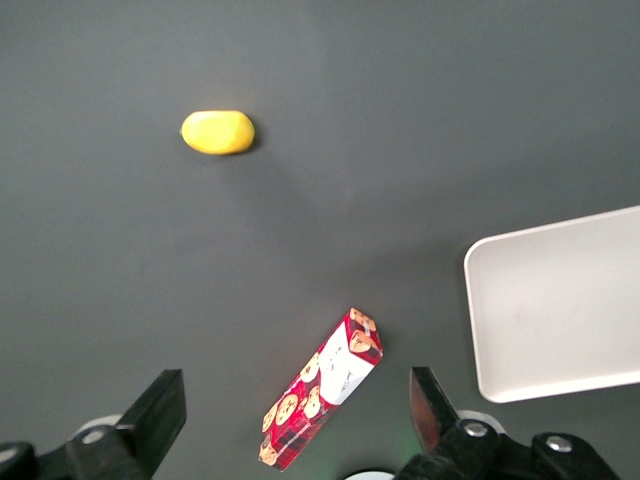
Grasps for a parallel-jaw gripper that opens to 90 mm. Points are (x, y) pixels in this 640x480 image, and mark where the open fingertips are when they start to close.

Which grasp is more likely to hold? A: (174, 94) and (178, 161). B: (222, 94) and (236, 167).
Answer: B

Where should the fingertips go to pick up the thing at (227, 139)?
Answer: [[219, 103], [223, 160]]

